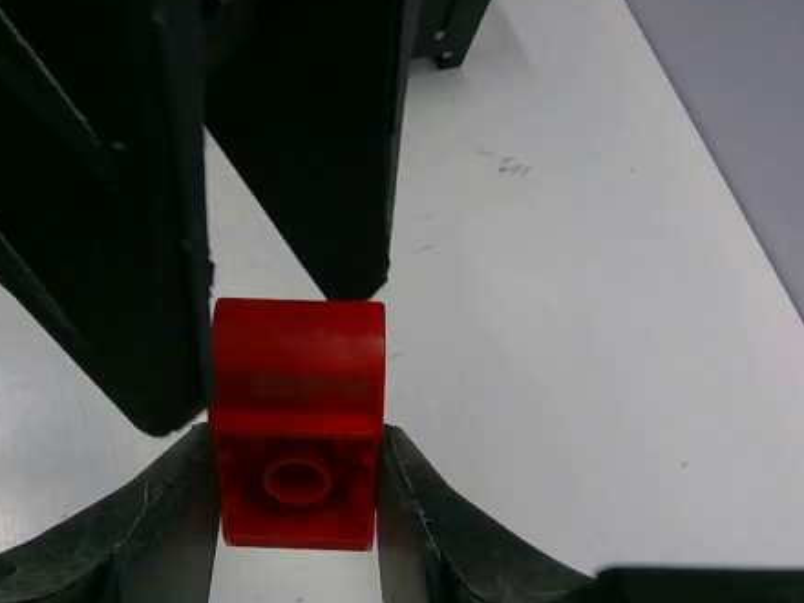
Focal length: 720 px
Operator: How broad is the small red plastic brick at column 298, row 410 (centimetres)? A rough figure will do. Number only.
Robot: 3
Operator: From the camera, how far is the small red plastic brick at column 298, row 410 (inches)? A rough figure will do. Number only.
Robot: 5
